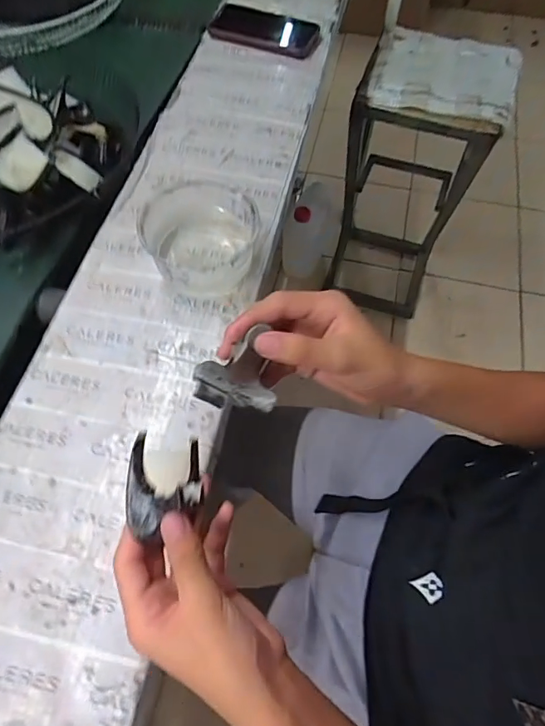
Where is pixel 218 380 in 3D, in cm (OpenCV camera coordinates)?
(-3.6, 1.1, 30.9)

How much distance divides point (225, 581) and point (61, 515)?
15.6cm

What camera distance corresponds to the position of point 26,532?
0.380 m

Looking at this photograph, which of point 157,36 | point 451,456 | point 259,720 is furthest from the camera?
point 157,36

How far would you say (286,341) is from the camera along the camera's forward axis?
12.45 inches

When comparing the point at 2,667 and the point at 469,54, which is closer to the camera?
the point at 2,667

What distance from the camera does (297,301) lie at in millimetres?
329

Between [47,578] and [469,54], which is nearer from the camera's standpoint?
[47,578]

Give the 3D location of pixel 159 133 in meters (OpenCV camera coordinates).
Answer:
(-0.146, -0.298, 0.601)

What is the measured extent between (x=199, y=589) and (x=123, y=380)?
0.731 ft

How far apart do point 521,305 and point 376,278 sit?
467 millimetres

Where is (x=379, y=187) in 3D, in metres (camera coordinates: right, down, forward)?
(0.388, -0.639, 1.687)

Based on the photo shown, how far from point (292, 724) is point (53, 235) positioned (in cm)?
51.6

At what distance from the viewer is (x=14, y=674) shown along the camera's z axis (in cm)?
33.6

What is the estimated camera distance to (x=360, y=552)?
0.455m

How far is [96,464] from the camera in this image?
0.408 meters

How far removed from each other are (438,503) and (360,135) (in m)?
0.889

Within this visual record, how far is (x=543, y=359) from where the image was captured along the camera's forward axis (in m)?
1.438

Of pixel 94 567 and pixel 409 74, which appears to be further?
pixel 409 74

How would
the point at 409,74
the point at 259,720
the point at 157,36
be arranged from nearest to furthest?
the point at 259,720 < the point at 157,36 < the point at 409,74

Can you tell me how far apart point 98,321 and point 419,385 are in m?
0.317

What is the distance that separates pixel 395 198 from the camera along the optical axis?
174.8 cm

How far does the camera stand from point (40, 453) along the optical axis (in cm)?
41.1
